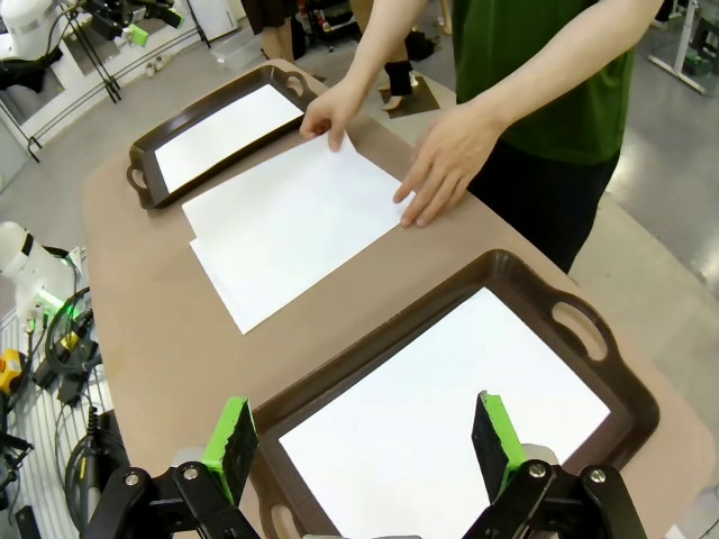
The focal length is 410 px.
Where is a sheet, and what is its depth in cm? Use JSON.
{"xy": [283, 224], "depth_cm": 59.5}
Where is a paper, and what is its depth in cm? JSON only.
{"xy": [385, 457], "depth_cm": 38.9}
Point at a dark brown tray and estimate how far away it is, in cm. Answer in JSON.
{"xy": [498, 270], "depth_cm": 47.0}
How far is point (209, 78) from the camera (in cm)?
305.5
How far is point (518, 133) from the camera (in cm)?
61.3
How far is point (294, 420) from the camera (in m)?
0.426
